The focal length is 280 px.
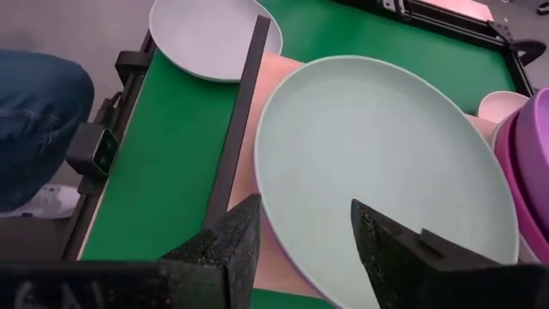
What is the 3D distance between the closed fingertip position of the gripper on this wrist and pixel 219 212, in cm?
6.1

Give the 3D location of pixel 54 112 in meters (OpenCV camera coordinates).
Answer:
(-0.413, -0.082, 0.515)

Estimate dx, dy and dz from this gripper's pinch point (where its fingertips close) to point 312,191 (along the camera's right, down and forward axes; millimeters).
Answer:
(16, 7, 91)

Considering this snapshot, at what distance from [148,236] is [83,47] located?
1.468 m

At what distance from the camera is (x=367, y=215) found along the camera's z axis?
8.8 centimetres

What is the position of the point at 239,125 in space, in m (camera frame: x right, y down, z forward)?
(-0.023, -0.020, 0.179)

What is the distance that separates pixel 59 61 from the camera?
1.762ft

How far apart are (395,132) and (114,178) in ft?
0.987

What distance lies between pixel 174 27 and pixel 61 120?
318 millimetres

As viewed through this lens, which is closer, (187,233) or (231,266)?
(231,266)

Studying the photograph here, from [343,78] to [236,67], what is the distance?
0.232 metres

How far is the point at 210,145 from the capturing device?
362 millimetres

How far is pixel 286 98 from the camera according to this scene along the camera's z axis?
198mm

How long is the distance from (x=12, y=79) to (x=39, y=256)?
2.397 ft

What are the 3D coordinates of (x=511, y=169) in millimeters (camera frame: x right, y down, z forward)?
(186, 10, 216)

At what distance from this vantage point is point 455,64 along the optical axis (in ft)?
1.887

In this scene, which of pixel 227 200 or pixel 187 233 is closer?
pixel 227 200

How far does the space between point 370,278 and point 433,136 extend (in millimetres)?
194

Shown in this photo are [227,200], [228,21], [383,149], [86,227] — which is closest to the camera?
[227,200]

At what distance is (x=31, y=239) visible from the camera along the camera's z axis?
932mm

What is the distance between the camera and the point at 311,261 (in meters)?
0.169

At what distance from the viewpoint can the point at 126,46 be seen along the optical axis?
1414mm

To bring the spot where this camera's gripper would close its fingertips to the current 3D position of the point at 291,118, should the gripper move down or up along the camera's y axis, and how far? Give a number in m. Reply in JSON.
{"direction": "up", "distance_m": 0.046}

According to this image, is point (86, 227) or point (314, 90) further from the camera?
point (86, 227)

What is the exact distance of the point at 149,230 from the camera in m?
0.303

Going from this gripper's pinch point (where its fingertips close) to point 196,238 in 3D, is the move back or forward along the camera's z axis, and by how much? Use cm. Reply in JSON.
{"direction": "back", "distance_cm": 3.9}

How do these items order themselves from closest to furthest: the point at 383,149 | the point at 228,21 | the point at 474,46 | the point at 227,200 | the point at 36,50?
the point at 227,200 → the point at 383,149 → the point at 228,21 → the point at 474,46 → the point at 36,50
